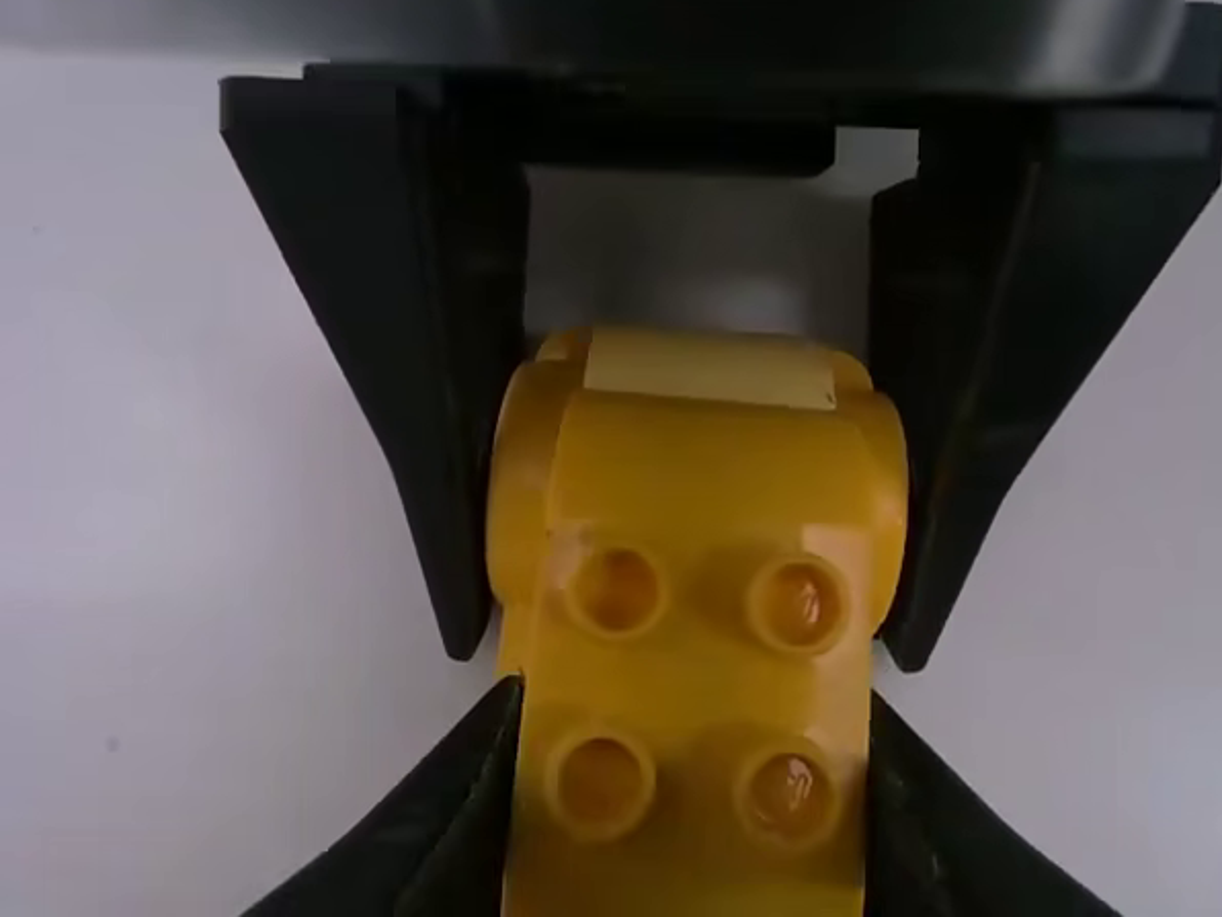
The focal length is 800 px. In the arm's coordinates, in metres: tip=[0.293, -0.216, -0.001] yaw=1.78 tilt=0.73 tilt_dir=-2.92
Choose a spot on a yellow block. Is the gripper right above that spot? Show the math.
Yellow block: pixel (694, 542)
Spot straight below the gripper: (677, 723)
Offset right in the picture: about 0.003 m
Offset up in the picture: about 0.019 m
Picture right, in the arm's axes = (cos(yaw), sin(yaw)) = (cos(1.78), sin(1.78)) = (-0.208, 0.978)
Picture up, in the arm's axes = (-sin(yaw), cos(yaw)) = (-0.978, -0.208)
Move = offset right * picture right + offset up * picture up = 0.003 * (-0.208, 0.978) + 0.019 * (-0.978, -0.208) = (-0.019, -0.001) m
New position = tip + move = (0.293, -0.216) + (-0.019, -0.001) = (0.274, -0.217) m
Length of the move = sqrt((-0.019)^2 + (-0.001)^2) = 0.019 m
Lined up (within 0.02 m)? 0.019 < 0.02, so yes
